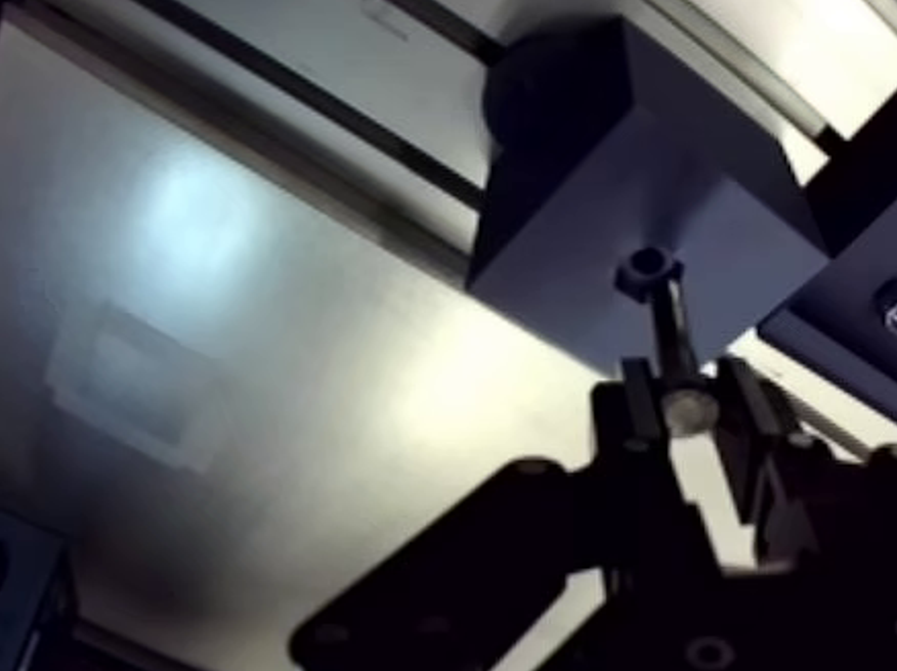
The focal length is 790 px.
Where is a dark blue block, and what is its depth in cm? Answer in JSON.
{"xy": [580, 166], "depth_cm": 19.6}
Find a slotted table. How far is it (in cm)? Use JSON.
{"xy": [439, 78], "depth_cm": 25.4}
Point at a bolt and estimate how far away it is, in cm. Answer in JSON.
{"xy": [660, 326], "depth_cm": 18.7}
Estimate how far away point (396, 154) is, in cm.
27.7
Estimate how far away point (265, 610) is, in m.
0.48
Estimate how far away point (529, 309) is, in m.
0.23
